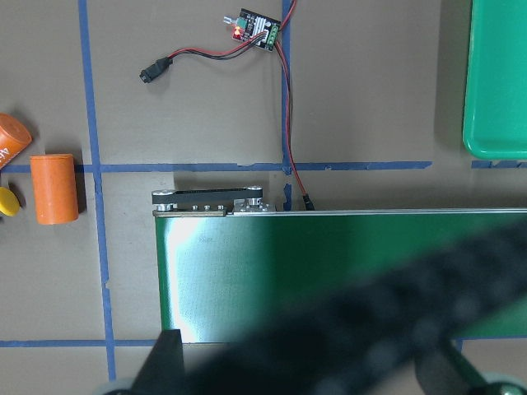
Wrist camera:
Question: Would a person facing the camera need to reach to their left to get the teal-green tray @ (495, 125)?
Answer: yes

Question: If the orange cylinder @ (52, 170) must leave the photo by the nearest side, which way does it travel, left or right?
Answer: left

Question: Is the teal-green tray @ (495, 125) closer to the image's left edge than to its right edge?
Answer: no

